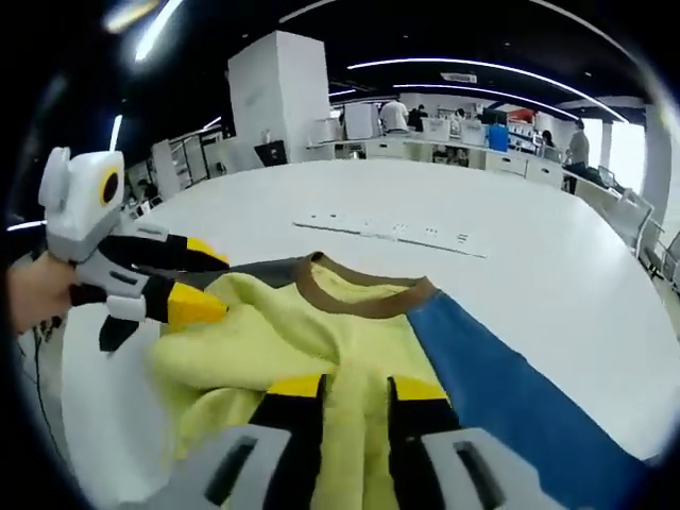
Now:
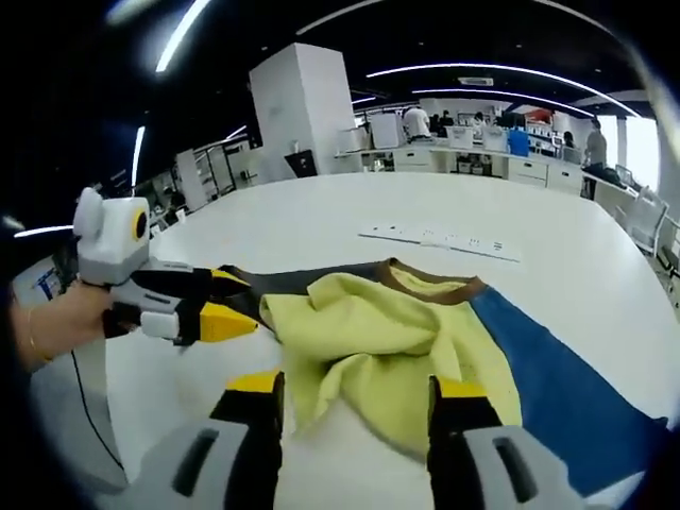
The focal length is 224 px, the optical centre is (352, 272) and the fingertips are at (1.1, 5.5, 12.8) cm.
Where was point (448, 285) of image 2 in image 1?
[383, 289]
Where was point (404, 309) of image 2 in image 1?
[296, 328]
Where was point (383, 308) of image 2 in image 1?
[275, 324]
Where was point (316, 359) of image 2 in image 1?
[188, 385]
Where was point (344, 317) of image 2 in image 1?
[226, 333]
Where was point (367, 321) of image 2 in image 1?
[247, 341]
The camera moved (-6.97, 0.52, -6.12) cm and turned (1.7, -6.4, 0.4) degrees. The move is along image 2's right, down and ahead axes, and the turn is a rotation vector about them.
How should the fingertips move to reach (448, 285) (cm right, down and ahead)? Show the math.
In image 1: (383, 289)
Lens distortion: too large to triangulate
Depth by eye ~ 26.1 cm
Right of the camera ~ 12.0 cm
Down from the camera ~ 1.6 cm
Offset = (right, down, depth) - fingertips = (12.0, 1.6, 26.1) - (1.1, 5.5, 12.8) = (10.9, -3.9, 13.3) cm
Between the fingers? no
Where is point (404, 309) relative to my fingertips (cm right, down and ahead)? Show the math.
In image 1: (296, 328)
Lens distortion: small
Corrected for the turn = (296, 328) rotated by (-1.7, 6.4, -0.4) degrees = (322, 334)
Disparity in x = 322 - 404 = -82 px
Pixels from centre = 322 - 352 = -30 px
Depth = (focal length * move right - pixels from centre * move ahead) / disparity = (224 * (-6.97) - (-30) * (-6.12)) / (-82) = (-1561.28 - 183.6) / (-82) = -1744.88 / (-82) = 21.3 cm
Right of the camera ~ 5.0 cm
Down from the camera ~ 3.7 cm
Offset = (right, down, depth) - fingertips = (5.0, 3.7, 21.3) - (1.1, 5.5, 12.8) = (3.9, -1.8, 8.5) cm
Between the fingers? no
